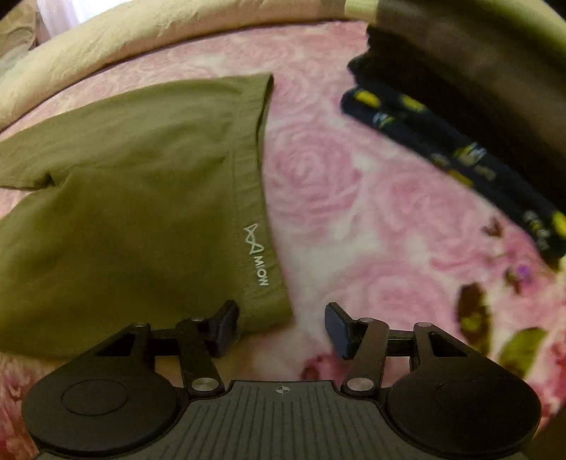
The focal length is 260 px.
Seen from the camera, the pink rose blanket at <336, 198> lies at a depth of 213 millimeters.
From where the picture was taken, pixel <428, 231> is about 197 millimeters away.
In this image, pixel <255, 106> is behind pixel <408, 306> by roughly 99 millimeters.
